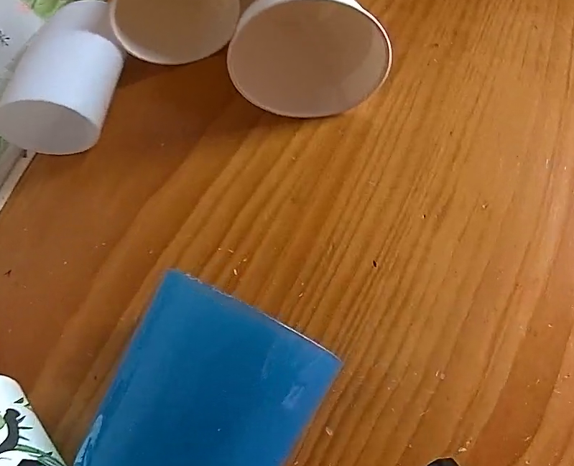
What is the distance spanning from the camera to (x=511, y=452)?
6.01 inches

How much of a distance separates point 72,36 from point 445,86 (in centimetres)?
20.4

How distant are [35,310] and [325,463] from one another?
16.8 centimetres

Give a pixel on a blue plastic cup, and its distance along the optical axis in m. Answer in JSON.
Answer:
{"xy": [197, 425], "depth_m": 0.124}

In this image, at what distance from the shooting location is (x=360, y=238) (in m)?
0.197

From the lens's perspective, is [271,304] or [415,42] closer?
[271,304]

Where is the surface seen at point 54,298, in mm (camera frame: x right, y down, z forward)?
(-122, 30, 209)

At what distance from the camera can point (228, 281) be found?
7.79 inches

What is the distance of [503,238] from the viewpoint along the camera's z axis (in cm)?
18.9

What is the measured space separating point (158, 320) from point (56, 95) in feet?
0.454

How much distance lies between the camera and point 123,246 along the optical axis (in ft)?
0.698

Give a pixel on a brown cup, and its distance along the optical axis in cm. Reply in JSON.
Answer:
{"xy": [305, 44], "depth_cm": 18.4}

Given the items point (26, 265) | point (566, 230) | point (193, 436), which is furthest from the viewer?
point (26, 265)

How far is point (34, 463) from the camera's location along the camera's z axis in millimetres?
83

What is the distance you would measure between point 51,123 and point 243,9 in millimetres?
116

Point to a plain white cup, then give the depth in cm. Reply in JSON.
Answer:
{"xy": [61, 78], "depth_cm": 20.1}

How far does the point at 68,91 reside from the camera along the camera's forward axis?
0.663ft

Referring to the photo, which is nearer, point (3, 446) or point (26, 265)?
point (3, 446)

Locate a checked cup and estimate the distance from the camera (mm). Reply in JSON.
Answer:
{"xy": [174, 0], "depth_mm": 217}

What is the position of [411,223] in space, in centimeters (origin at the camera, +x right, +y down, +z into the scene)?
(5.6, -0.6, 19.7)

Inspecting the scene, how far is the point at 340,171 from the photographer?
212 mm

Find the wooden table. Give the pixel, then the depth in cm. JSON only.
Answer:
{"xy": [485, 288], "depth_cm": 18.1}
